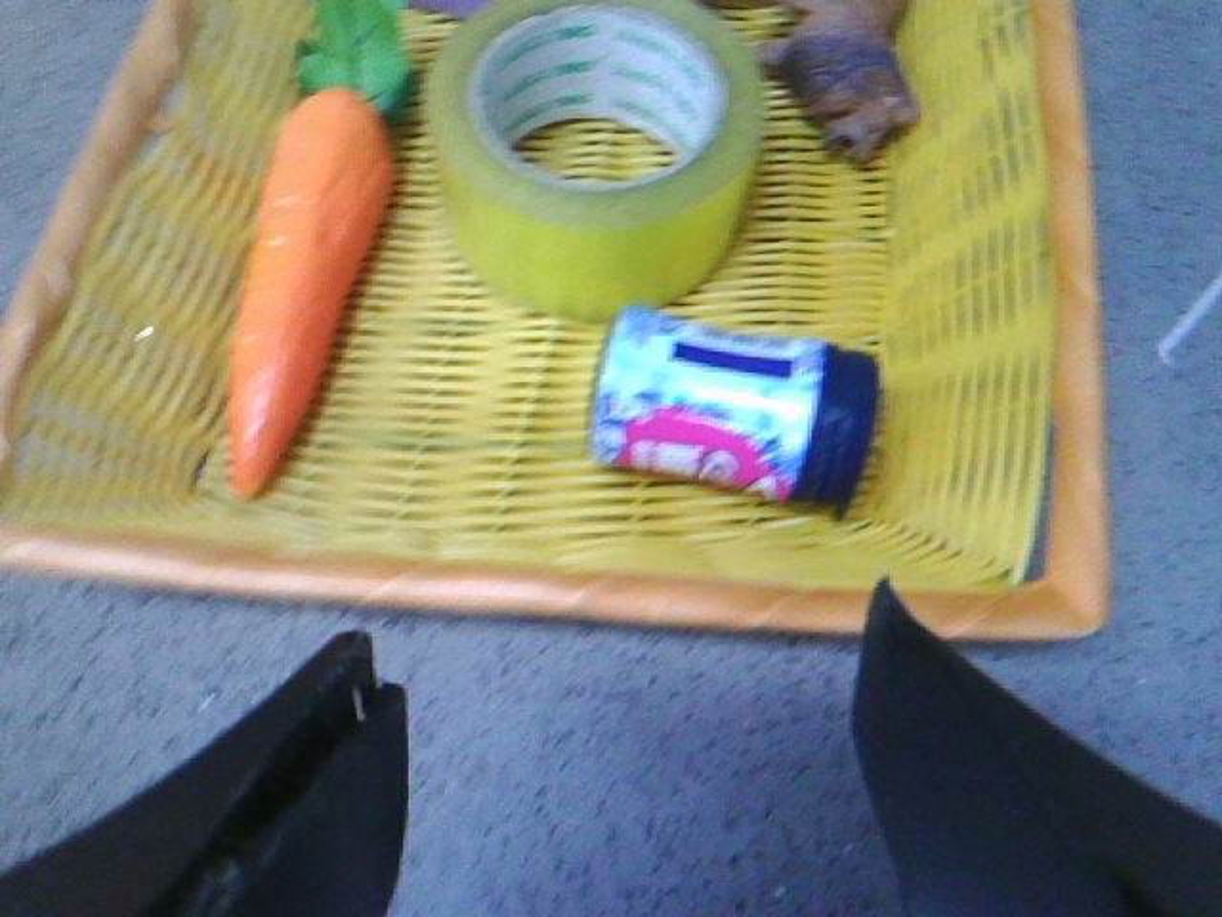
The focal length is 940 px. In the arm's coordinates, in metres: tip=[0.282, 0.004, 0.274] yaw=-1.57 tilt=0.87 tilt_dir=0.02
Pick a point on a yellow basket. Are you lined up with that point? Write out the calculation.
Yellow basket: pixel (443, 488)
Spot straight below the gripper: (642, 847)
Gap right in the image ≈ -0.060 m
Gap up in the image ≈ 0.103 m
Image right, in the arm's axes = (cos(yaw), sin(yaw)) = (cos(-1.57), sin(-1.57)) = (0.001, -1.000)
Image up, in the arm's axes = (-sin(yaw), cos(yaw)) = (1.000, 0.001)
Move = gap right × image right + gap up × image up = -0.060 × (0.001, -1.000) + 0.103 × (1.000, 0.001) = (0.103, 0.060) m
New position = tip + move = (0.282, 0.004) + (0.103, 0.060) = (0.385, 0.064) m
Length of the move = √(0.103² + 0.060²) = 0.119 m
Lined up (within 0.02 m)? 0.119 ≥ 0.02, so no
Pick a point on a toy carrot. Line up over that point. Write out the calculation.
Toy carrot: pixel (329, 182)
Spot straight below the gripper: (642, 847)
Gap right in the image ≈ -0.098 m
Gap up in the image ≈ 0.199 m
Image right, in the arm's axes = (cos(yaw), sin(yaw)) = (cos(-1.57), sin(-1.57)) = (0.001, -1.000)
Image up, in the arm's axes = (-sin(yaw), cos(yaw)) = (1.000, 0.001)
Move = gap right × image right + gap up × image up = -0.098 × (0.001, -1.000) + 0.199 × (1.000, 0.001) = (0.199, 0.098) m
New position = tip + move = (0.282, 0.004) + (0.199, 0.098) = (0.481, 0.102) m
Length of the move = √(0.199² + 0.098²) = 0.222 m
Lined up already (within 0.02 m)? 0.222 ≥ 0.02, so no
